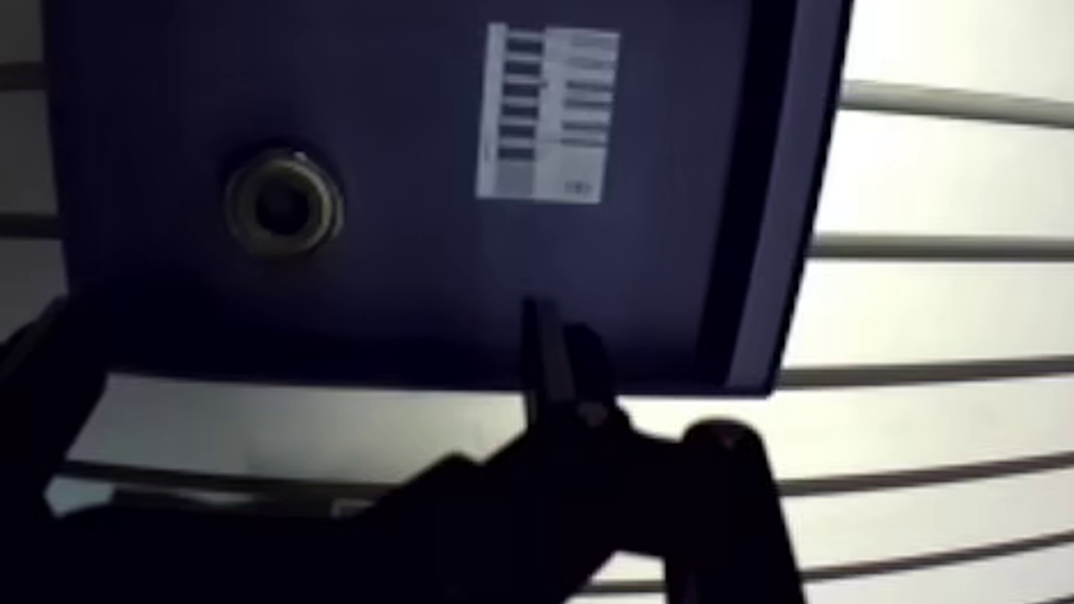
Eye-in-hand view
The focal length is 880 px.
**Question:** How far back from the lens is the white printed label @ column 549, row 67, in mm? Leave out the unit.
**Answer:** 237

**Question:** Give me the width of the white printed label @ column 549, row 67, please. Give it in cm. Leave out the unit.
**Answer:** 3.6

